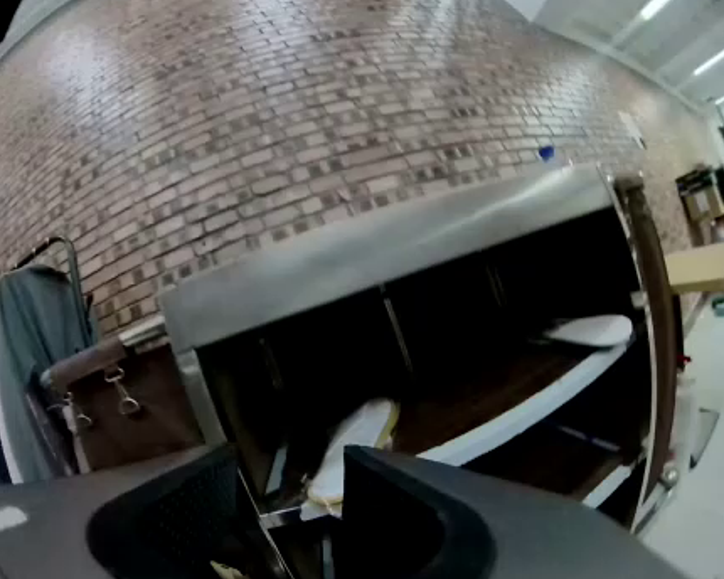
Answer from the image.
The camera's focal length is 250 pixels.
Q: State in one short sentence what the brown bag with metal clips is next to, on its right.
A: The brown bag is next to an open cabinet with shelves.
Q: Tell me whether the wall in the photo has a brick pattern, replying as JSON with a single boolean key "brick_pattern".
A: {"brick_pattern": true}
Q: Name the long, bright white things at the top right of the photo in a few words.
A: ceiling lights
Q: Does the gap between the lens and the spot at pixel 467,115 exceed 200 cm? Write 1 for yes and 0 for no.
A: 0
